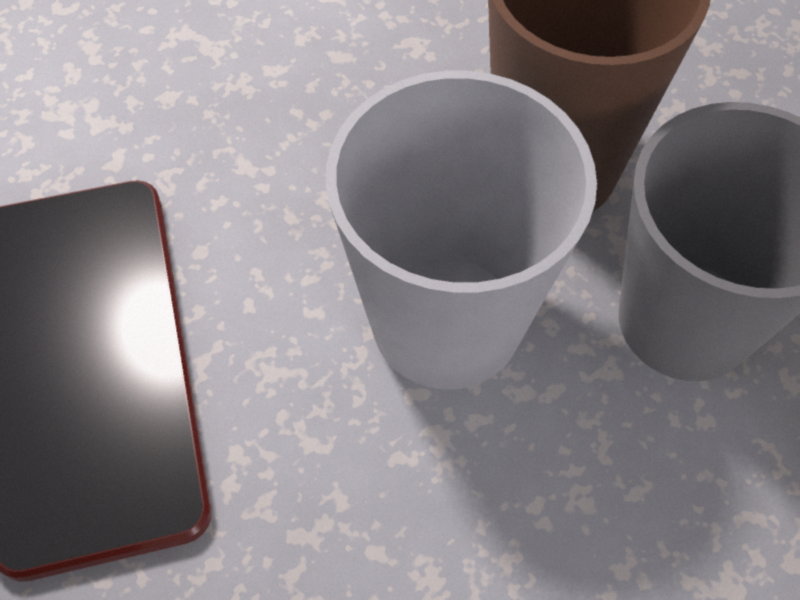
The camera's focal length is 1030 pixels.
distance from the surface at (686, 210) to the cup @ (722, 227)? Roughly is fine.
=> 16mm
distance from the surface at (354, 194) to the surface at (102, 163)?
[A] 96mm
[B] 137mm
[C] 194mm
[D] 274mm
=> [B]
distance from the surface at (91, 540) to the surface at (258, 535)?
[A] 80mm
[B] 34mm
[C] 52mm
[D] 124mm
=> [C]
distance from the surface at (595, 284) to the surface at (411, 351)?
[A] 49mm
[B] 87mm
=> [B]
Say which is nearer to the lens: the surface at (91, 540) or the surface at (595, 284).
[A] the surface at (595, 284)
[B] the surface at (91, 540)
=> [B]
So how far away from us is the cup @ (722, 227) in this picture?
[A] 3366mm
[B] 1598mm
[C] 759mm
[D] 360mm
=> [D]
Is it the surface at (102, 163) or the surface at (354, 194) that's farther from the camera?
[A] the surface at (354, 194)
[B] the surface at (102, 163)
=> [B]
Camera distance of the surface at (686, 210)?
[A] 219mm
[B] 577mm
[C] 355mm
[D] 135mm
=> [C]
